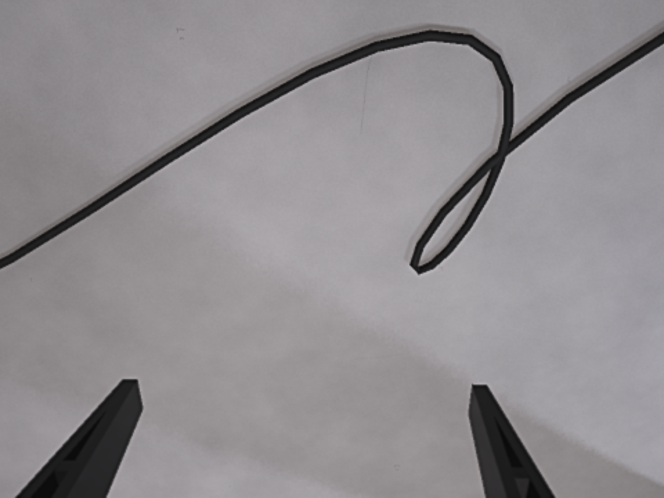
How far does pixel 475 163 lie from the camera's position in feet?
0.97

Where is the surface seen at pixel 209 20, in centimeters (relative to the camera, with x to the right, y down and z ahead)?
(-5.5, -10.4, 26.7)

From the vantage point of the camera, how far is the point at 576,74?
0.28m

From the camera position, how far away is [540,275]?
327 millimetres

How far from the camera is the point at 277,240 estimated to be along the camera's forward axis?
319mm

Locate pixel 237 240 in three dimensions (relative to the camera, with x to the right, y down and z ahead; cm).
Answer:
(-5.1, -0.5, 31.9)

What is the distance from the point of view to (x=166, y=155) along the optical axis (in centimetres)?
29.3

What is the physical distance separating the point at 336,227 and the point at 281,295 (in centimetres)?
5.3

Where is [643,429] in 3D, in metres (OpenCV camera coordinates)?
(0.207, 0.120, 0.382)

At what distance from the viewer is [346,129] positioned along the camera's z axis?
0.29 metres

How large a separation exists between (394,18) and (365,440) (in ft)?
0.86

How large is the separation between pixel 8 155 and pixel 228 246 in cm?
11.7

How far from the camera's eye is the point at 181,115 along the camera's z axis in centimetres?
28.7

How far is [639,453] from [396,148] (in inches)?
10.92

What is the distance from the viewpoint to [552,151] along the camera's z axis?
0.961ft

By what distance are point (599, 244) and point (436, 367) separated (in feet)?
0.39

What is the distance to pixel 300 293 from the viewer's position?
33.5cm
